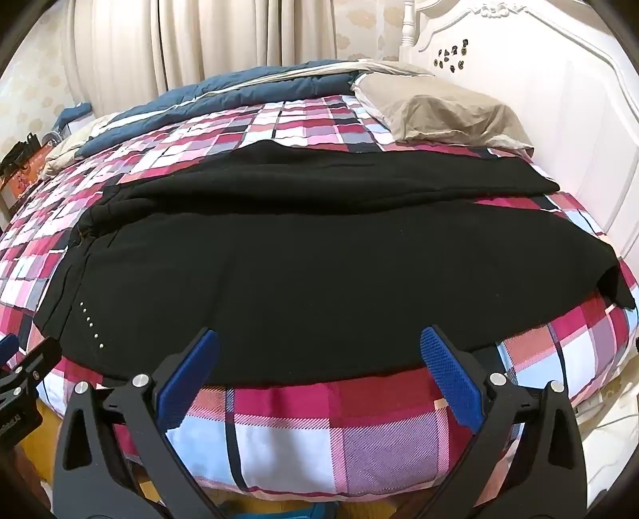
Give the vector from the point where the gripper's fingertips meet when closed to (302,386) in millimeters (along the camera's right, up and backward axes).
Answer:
(-13, -45, -14)

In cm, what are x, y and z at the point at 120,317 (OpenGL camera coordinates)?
(-18.0, -5.2, -16.1)

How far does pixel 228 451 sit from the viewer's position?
114mm

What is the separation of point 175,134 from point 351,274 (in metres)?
0.704

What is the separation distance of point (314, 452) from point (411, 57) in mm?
1506

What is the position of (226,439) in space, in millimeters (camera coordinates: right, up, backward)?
(-61, -116, -119)

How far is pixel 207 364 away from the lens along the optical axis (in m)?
0.096

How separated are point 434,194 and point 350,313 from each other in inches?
6.97

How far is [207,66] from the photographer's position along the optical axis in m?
1.098

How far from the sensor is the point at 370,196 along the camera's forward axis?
0.801 feet

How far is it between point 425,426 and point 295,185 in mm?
237

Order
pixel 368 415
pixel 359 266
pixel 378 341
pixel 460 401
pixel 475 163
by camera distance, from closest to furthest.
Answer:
pixel 460 401
pixel 368 415
pixel 378 341
pixel 359 266
pixel 475 163

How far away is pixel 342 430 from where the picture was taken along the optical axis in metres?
0.123

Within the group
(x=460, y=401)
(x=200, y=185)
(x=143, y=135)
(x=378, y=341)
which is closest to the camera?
(x=460, y=401)

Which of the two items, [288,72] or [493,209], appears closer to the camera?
[493,209]

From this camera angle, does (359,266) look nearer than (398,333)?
No

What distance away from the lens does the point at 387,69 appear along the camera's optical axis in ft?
2.327

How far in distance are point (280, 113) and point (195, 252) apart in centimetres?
56.8

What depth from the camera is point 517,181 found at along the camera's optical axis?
11.75 inches

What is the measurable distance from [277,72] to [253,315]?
90.2cm

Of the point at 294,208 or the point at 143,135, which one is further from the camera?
the point at 143,135

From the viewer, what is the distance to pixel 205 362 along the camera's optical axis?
0.094 meters

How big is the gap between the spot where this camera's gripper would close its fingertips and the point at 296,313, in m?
0.047

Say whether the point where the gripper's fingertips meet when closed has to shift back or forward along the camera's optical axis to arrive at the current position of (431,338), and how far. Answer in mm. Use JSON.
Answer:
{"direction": "back", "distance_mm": 30}

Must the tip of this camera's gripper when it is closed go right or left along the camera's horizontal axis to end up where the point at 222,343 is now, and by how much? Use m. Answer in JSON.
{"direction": "left", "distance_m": 0.070}

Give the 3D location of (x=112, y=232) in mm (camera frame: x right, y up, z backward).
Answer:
(-287, 36, -247)

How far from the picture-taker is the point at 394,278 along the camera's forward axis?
18.9cm
